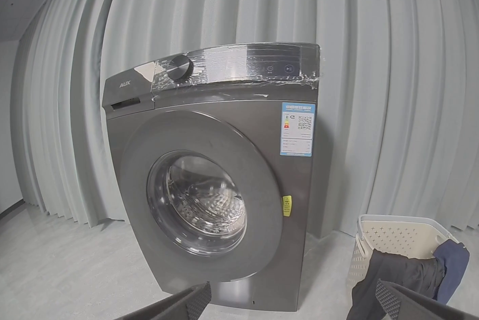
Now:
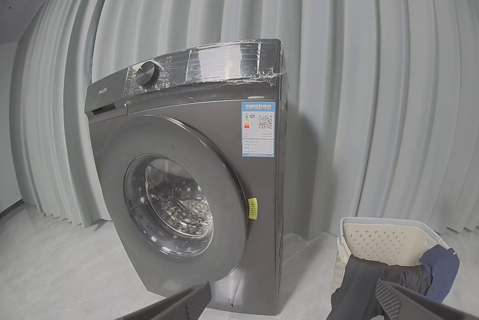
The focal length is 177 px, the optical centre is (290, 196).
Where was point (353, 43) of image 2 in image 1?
[366, 46]
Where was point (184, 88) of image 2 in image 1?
[222, 85]
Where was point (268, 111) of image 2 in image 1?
[308, 112]
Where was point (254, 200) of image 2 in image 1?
[288, 197]
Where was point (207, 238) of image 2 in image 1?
[236, 237]
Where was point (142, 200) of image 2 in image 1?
[162, 199]
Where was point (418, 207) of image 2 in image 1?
[424, 205]
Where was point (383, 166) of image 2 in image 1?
[393, 166]
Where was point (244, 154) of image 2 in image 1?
[283, 153]
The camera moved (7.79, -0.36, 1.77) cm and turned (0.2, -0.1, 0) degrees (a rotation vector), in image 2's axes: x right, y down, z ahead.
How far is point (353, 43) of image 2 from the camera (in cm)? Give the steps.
Match in image 1: (366, 46)
Lens distortion: too large to triangulate
Estimated depth ~ 67.5 cm
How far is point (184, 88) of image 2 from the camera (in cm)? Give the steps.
Match in image 1: (222, 85)
Lens distortion: too large to triangulate
Estimated depth ~ 29.0 cm
